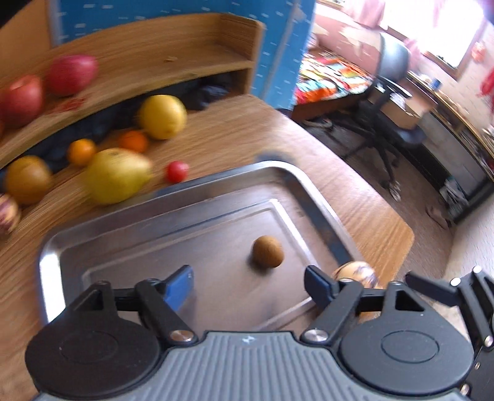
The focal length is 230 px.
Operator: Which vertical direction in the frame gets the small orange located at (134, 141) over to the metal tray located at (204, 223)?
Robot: down
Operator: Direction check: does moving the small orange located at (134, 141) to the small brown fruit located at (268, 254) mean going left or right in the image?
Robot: right
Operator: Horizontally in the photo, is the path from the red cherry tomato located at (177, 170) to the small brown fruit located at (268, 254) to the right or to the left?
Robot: right
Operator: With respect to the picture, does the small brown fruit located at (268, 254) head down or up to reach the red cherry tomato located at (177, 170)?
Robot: up
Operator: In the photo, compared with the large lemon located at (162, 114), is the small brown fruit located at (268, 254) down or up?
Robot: down
